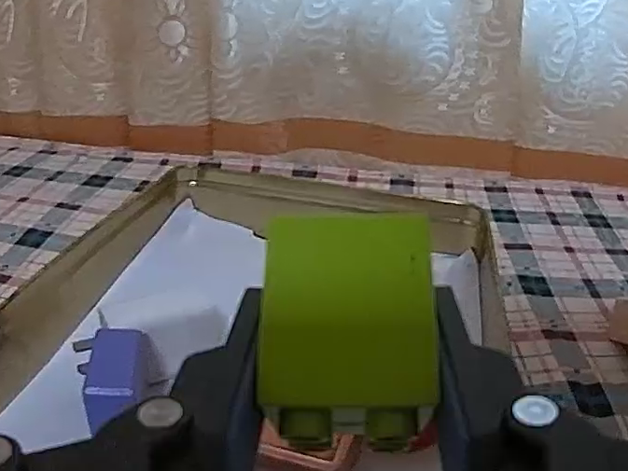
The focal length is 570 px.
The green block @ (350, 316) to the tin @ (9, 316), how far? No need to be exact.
7in
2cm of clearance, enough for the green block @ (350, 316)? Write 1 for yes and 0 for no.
0
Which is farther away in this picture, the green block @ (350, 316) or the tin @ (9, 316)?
The tin
